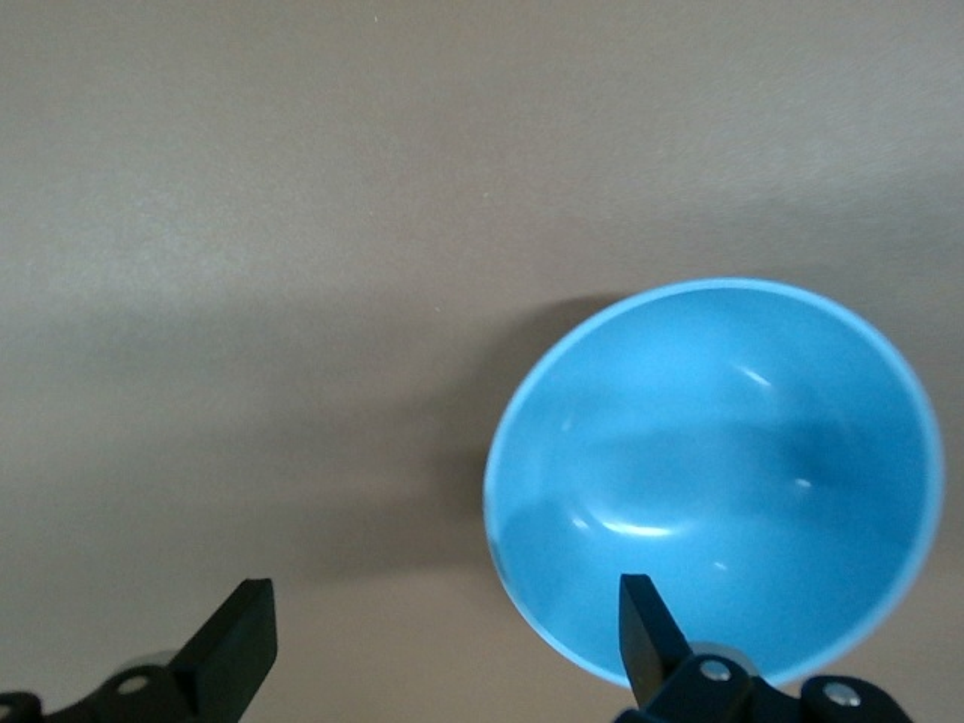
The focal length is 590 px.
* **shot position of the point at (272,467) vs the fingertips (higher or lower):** Higher.
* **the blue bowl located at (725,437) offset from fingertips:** Right 0.100 m, up 0.031 m and forward 0.057 m.
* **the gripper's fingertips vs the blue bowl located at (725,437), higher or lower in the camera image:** Lower.
